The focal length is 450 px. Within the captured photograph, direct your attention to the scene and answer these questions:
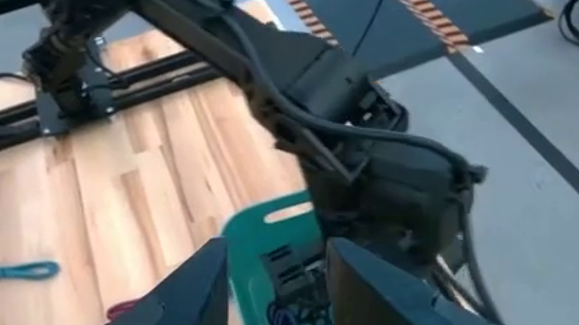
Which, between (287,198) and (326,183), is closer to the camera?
(326,183)

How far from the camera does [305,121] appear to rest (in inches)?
12.33

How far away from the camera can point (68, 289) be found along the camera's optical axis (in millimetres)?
563

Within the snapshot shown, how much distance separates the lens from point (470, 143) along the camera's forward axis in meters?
1.755

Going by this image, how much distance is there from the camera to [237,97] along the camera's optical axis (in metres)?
0.765

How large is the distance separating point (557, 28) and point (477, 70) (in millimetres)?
473

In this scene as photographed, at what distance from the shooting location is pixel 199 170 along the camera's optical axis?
26.63 inches

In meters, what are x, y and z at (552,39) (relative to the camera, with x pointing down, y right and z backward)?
(-0.535, 1.133, -2.085)

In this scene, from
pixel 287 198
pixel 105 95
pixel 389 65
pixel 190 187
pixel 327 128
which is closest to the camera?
pixel 327 128

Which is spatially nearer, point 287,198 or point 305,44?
point 305,44

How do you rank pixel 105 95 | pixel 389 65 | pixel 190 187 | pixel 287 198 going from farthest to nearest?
pixel 389 65 > pixel 105 95 > pixel 190 187 > pixel 287 198

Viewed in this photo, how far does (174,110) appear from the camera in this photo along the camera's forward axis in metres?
0.746

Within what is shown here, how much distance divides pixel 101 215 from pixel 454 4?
2094 millimetres

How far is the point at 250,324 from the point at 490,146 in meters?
1.479

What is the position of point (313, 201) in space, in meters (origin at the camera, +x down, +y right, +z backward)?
(0.033, 0.019, -0.379)

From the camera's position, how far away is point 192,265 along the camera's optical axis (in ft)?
0.275

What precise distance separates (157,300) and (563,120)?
2052mm

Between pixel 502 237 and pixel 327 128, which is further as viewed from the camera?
pixel 502 237

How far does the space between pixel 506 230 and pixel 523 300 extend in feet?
0.776

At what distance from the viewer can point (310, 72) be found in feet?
1.068

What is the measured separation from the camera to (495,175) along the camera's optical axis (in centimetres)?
167.2

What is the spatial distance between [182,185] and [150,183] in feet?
0.163

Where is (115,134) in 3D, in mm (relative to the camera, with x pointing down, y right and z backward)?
(-47, -290, -718)
